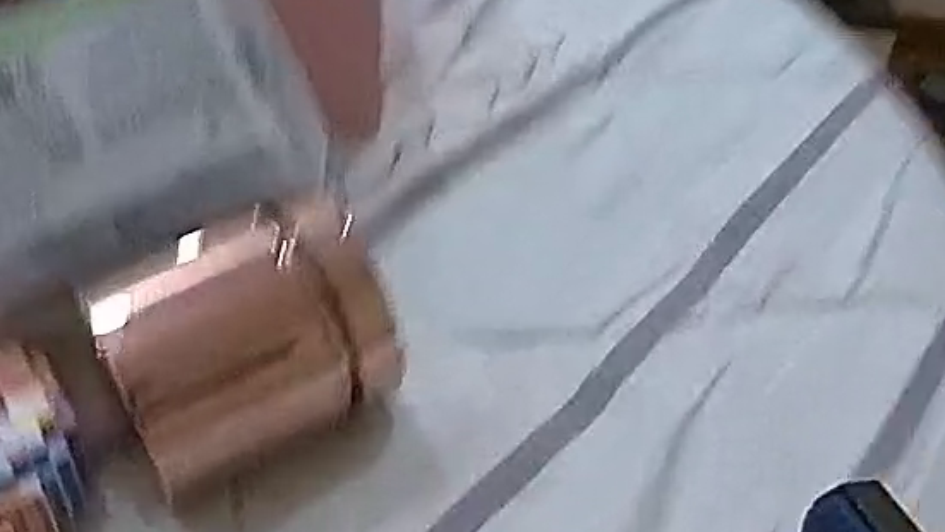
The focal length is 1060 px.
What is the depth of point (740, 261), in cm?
24.4
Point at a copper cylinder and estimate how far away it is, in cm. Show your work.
Position in the image: (251, 335)
Opposite edges: (118, 394), (377, 279)
Apparent size = √((377 − 118)² + (394 − 279)²) = 283 px
Actual size ≈ 5.1 cm
Distance from the camera = focal length × actual size ÷ apparent size = 1060 × 5.1 ÷ 283 = 19.1 cm
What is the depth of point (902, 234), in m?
0.25
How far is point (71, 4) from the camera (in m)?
0.22
